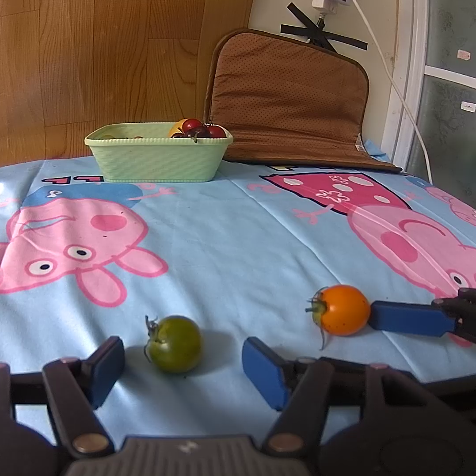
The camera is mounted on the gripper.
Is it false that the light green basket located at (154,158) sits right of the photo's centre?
yes
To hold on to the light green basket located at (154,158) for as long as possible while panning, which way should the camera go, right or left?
left
